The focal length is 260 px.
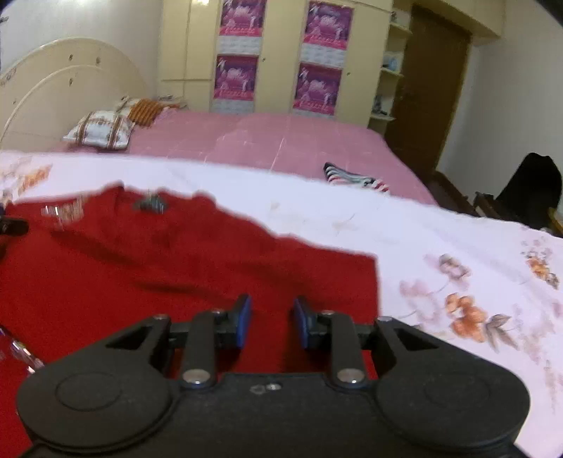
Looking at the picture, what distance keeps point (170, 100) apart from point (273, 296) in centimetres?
258.3

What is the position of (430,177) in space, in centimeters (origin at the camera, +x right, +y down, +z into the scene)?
(189.7, -79.2, 279.4)

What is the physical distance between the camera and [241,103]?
223.0 cm

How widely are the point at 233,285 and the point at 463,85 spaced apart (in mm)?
3516

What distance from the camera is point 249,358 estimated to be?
0.441 feet

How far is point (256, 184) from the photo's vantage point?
1.127 feet

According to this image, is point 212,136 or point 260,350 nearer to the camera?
point 260,350

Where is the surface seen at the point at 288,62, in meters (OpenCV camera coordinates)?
(0.089, -1.604, 1.953)

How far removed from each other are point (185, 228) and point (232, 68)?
238.4cm

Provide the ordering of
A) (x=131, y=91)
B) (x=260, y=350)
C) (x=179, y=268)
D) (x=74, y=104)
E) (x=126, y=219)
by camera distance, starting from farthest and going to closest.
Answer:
(x=131, y=91) → (x=74, y=104) → (x=126, y=219) → (x=179, y=268) → (x=260, y=350)

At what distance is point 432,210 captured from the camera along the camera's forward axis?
36.7cm

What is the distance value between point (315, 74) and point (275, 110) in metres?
0.523

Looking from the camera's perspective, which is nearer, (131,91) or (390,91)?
(131,91)

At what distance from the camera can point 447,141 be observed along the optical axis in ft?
8.598

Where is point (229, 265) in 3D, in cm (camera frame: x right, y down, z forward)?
(-3.7, 1.8, 19.7)

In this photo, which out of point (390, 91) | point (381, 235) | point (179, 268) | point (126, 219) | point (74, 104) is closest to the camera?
point (179, 268)

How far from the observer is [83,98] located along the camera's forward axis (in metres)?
1.136

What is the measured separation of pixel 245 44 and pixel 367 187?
1919 millimetres

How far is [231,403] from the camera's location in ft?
0.164

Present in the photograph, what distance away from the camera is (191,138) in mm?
1298

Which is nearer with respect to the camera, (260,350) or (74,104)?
(260,350)

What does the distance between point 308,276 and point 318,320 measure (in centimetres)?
7.3

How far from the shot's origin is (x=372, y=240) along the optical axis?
0.283 m
